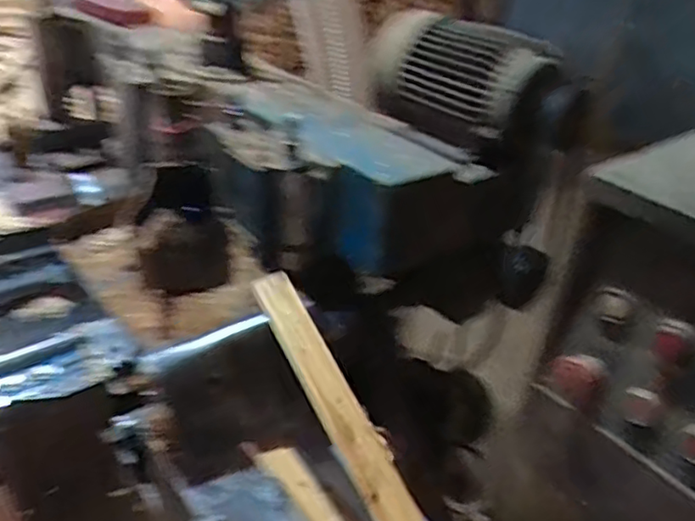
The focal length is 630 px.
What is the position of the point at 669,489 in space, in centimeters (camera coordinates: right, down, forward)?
(27.2, 19.3, 53.9)

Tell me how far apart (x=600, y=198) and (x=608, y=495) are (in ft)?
0.947

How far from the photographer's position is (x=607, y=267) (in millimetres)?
559

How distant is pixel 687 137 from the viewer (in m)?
0.639

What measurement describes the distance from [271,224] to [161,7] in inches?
30.37

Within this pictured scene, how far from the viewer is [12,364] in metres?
0.900

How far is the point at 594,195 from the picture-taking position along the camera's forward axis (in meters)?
0.541

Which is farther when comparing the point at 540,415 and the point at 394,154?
the point at 394,154

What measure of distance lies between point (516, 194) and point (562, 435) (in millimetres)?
448

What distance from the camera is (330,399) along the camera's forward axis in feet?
2.140

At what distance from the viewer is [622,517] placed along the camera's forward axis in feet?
1.978

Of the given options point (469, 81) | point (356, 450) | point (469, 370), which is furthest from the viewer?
point (469, 370)

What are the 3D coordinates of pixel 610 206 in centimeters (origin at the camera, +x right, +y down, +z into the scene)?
(21.7, -4.5, 52.6)

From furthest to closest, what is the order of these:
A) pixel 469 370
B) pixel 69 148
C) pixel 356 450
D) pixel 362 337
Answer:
pixel 69 148
pixel 469 370
pixel 362 337
pixel 356 450

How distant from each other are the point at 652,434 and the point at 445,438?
75.0 centimetres

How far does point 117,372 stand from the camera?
0.905 m

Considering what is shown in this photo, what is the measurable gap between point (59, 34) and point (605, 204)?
1.304 metres

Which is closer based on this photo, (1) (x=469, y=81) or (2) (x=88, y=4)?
(1) (x=469, y=81)

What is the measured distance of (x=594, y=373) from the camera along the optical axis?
1.843 feet

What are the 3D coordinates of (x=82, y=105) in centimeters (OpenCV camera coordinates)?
(-62.6, -36.6, 148.9)

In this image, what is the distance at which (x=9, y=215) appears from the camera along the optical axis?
1.016 meters

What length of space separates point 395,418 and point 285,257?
1.886ft

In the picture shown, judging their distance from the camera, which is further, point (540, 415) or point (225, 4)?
point (225, 4)
